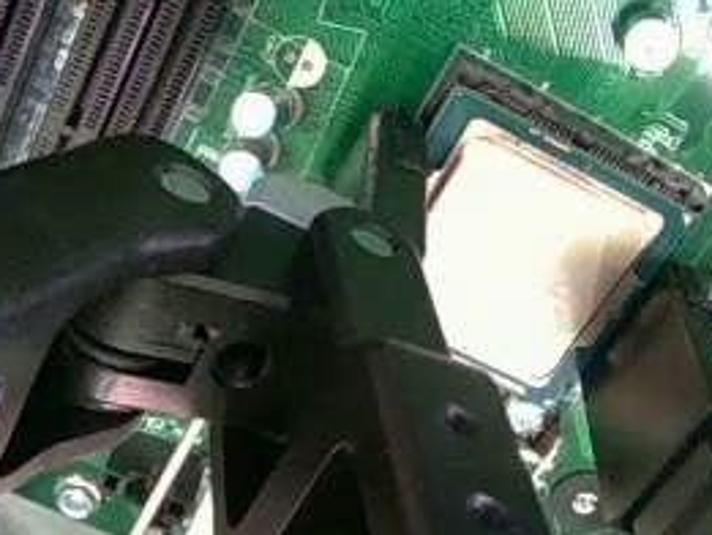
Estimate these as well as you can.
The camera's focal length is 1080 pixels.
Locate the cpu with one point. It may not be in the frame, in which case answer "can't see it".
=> (546, 236)
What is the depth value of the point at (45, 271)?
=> 9.0 cm
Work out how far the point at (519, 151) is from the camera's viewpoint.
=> 14.2 cm
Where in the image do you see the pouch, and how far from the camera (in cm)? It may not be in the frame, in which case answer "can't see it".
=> can't see it
